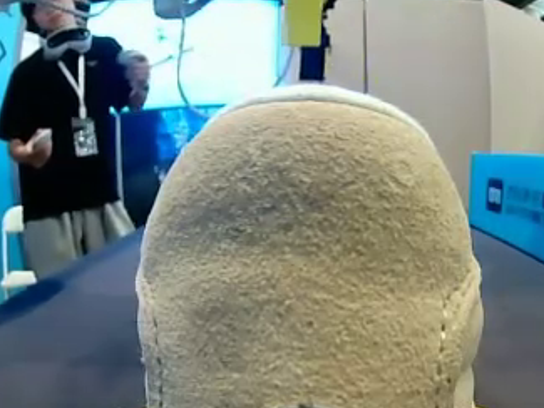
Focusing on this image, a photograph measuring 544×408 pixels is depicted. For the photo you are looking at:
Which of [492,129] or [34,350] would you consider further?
[492,129]

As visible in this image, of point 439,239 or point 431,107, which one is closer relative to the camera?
point 439,239

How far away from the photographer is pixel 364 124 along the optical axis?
0.068 metres

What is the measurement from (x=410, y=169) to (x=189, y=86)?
1853 mm

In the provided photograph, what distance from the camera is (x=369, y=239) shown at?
63 millimetres

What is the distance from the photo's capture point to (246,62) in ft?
5.866

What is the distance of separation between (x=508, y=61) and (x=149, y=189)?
2159 millimetres

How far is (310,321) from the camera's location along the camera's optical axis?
0.059 m

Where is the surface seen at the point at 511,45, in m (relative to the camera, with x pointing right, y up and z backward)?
(1.230, 0.947, -1.464)

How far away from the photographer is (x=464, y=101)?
1578 millimetres

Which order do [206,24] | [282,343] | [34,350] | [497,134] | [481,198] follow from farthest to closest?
[206,24]
[497,134]
[481,198]
[34,350]
[282,343]

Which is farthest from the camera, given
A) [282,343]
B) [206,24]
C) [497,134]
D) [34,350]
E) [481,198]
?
[206,24]

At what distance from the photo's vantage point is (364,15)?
177.1 centimetres

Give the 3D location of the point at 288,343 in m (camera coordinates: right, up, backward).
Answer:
(0.003, -0.025, -0.059)

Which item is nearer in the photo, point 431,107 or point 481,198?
point 481,198

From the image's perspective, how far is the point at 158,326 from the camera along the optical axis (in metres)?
0.068

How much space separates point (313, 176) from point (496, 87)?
1.913m

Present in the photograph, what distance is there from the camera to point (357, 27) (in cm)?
179.2

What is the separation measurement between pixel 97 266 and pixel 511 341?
1.504 ft

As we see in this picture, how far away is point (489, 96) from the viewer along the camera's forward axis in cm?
150.9

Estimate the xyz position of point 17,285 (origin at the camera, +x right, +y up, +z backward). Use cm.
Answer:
(-137.9, -34.0, -149.5)
